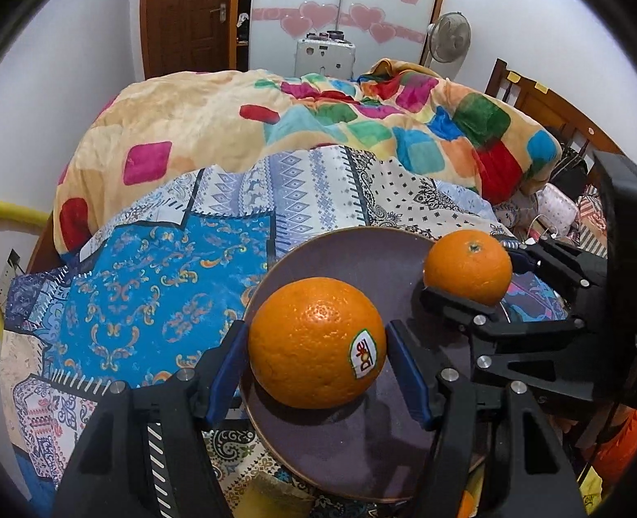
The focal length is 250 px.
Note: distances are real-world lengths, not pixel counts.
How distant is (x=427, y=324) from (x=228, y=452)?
0.515 feet

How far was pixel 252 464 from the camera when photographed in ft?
0.345

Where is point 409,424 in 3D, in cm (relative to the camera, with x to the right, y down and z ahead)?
(5.6, 10.1, 12.2)

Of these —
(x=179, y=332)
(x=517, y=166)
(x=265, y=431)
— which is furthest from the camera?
(x=517, y=166)

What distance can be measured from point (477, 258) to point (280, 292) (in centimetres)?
11.6

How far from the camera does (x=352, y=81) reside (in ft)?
2.695

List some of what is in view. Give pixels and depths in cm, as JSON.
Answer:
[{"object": "plate", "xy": [359, 258], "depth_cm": 18.9}]

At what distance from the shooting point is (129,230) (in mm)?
245

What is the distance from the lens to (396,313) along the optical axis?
17.0cm

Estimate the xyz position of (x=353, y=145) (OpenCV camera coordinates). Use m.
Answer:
(0.059, -0.193, 0.396)

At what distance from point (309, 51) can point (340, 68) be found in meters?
0.220

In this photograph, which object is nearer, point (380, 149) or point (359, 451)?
point (359, 451)

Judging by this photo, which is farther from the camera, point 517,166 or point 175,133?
point 517,166

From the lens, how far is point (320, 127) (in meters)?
0.387

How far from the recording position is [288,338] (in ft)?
0.301

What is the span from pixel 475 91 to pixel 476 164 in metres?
0.272

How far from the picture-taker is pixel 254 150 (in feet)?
1.206

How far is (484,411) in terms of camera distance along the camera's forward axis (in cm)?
5.5
